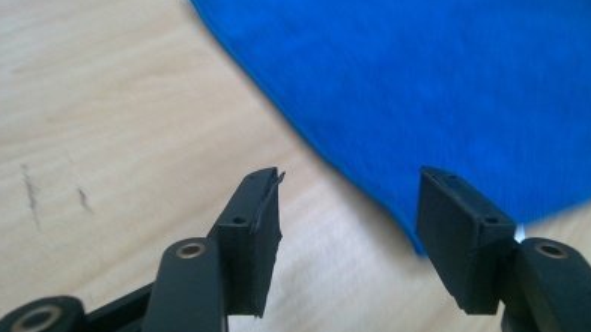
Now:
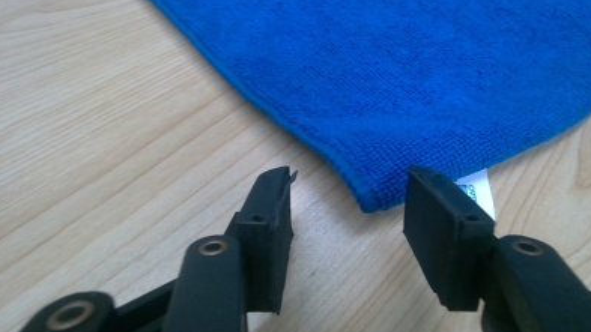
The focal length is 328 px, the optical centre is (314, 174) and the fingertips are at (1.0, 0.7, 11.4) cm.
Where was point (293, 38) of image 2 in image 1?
[357, 104]
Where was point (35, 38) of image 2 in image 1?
[153, 95]
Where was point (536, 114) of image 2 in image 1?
[569, 176]
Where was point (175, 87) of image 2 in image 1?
[260, 141]
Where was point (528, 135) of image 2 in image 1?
[561, 198]
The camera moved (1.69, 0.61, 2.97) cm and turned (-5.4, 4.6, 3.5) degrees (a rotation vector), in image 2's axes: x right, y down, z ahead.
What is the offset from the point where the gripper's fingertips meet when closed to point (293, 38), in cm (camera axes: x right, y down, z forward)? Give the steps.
In image 1: (357, 104)
Lens distortion: small
With the camera's turn undone = (357, 104) rotated by (5.4, -4.6, -3.5) degrees = (326, 70)
Disparity in x = 326 - 293 = 33 px
Pixels from centre = 326 - 314 = 12 px
Depth = (focal length * move right - pixels from centre * move ahead) / disparity = (328 * 1.69 - 12 * 2.97) / 33 = (554.32 - 35.64) / 33 = 518.68 / 33 = 15.7 cm
Right of the camera = (x - centre x) * depth / focal length = (293 - 314) * 15.7 / 328 = -1.0 cm
Down from the camera = (y - centre y) * depth / focal length = (38 - 174) * 15.7 / 328 = -6.5 cm
Offset = (right, down, depth) - fingertips = (-1.0, -6.5, 15.7) - (1.0, 0.7, 11.4) = (-2.0, -7.2, 4.3) cm
If I closed now, would that point be between the fingertips? no
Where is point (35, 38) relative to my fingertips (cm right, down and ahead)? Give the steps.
In image 1: (153, 95)
Lens distortion: small
With the camera's turn undone = (153, 95) rotated by (5.4, -4.6, -3.5) degrees = (108, 69)
Disparity in x = 108 - 35 = 73 px
Pixels from centre = 108 - 314 = -206 px
Depth = (focal length * move right - pixels from centre * move ahead) / disparity = (328 * 1.69 - (-206) * 2.97) / 73 = (554.32 - (-611.82)) / 73 = 1166.14 / 73 = 16.0 cm
Right of the camera ~ -13.8 cm
Down from the camera ~ -6.7 cm
Offset = (right, down, depth) - fingertips = (-13.8, -6.7, 16.0) - (1.0, 0.7, 11.4) = (-14.8, -7.4, 4.6) cm
If I closed now, would that point be between the fingertips? no
